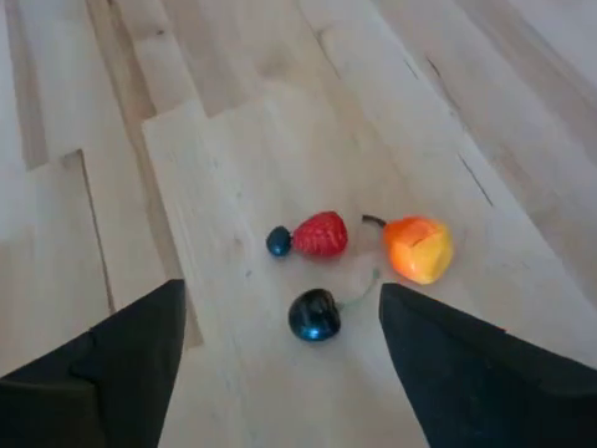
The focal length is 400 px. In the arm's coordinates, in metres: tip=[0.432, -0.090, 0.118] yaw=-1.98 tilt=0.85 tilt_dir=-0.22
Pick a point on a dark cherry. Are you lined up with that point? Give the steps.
Dark cherry: at (315, 315)
Spot straight below the gripper: (310, 361)
Offset right in the picture ≈ 0.005 m
Offset up in the picture ≈ 0.017 m
Picture right, in the arm's axes = (cos(yaw), sin(yaw)) = (cos(-1.98), sin(-1.98)) = (-0.398, -0.917)
Picture up, in the arm's axes = (-sin(yaw), cos(yaw)) = (0.917, -0.398)
Move = offset right * picture right + offset up * picture up = 0.005 * (-0.398, -0.917) + 0.017 * (0.917, -0.398) = (0.014, -0.011) m
Goal = tip + move = (0.432, -0.090) + (0.014, -0.011) = (0.446, -0.101) m
Distance to move = sqrt(0.014^2 + (-0.011)^2) = 0.018 m
Lined up (within 0.02 m)? 0.018 < 0.02, so yes
